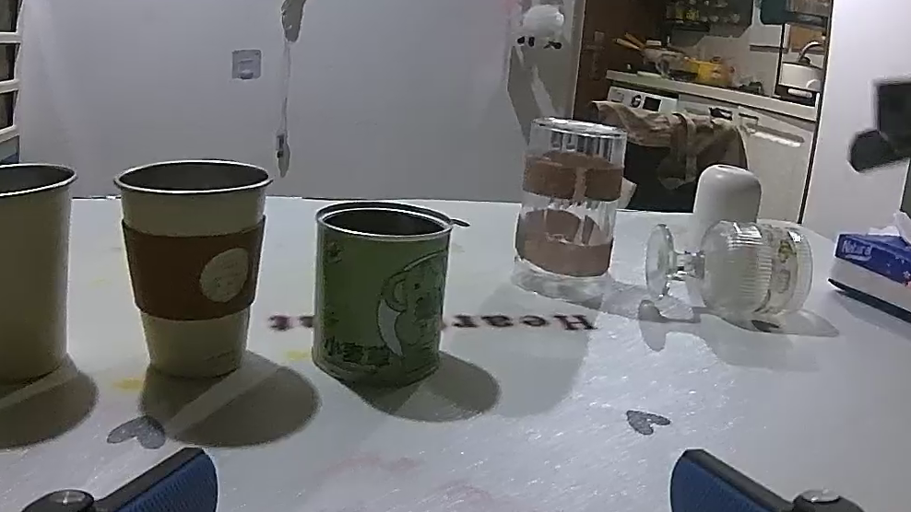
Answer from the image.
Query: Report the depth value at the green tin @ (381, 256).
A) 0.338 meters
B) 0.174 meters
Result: A
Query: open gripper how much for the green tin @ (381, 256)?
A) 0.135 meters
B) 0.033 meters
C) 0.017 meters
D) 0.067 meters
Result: D
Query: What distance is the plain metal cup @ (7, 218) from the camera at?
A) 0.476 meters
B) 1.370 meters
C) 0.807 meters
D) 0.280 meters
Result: D
